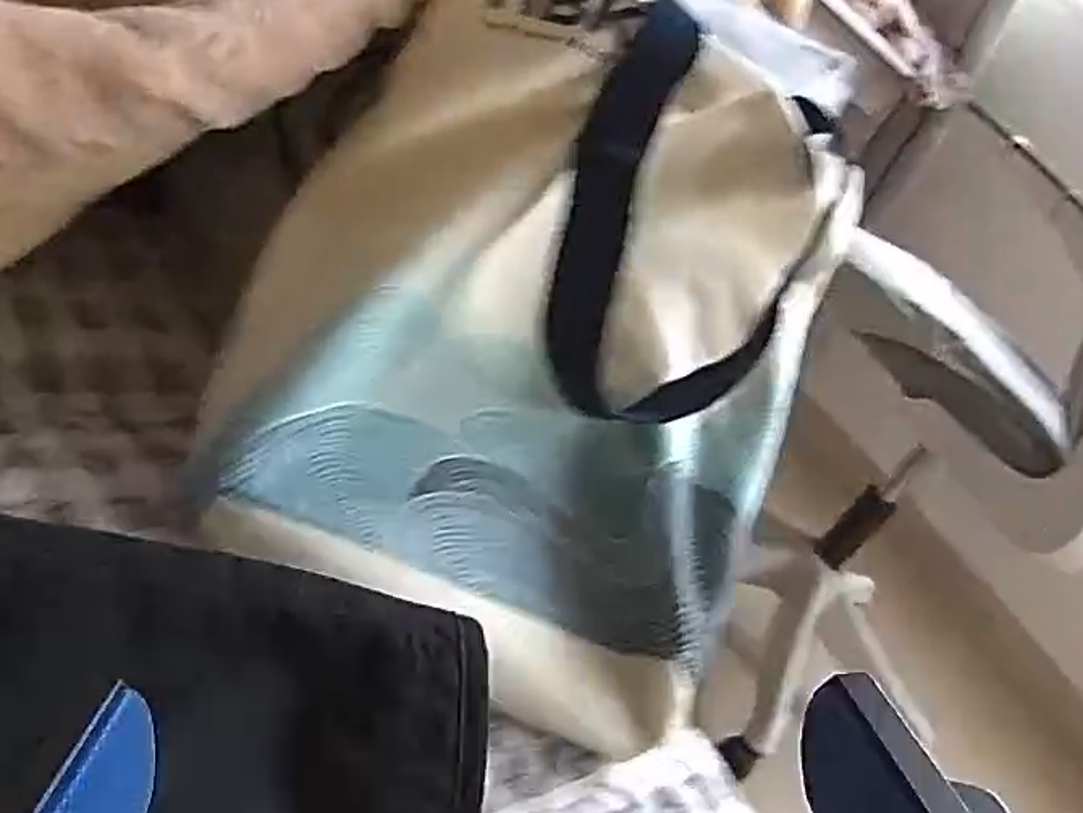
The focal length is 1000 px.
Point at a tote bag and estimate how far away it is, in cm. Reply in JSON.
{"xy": [427, 459], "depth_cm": 36.6}
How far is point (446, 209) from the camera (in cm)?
37.3
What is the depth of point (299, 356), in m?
0.360
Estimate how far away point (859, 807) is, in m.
0.097
